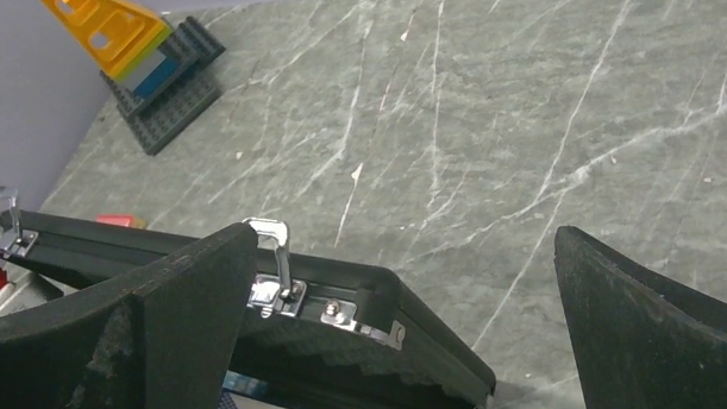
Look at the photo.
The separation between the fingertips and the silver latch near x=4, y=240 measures two hundred eighty-four millimetres.
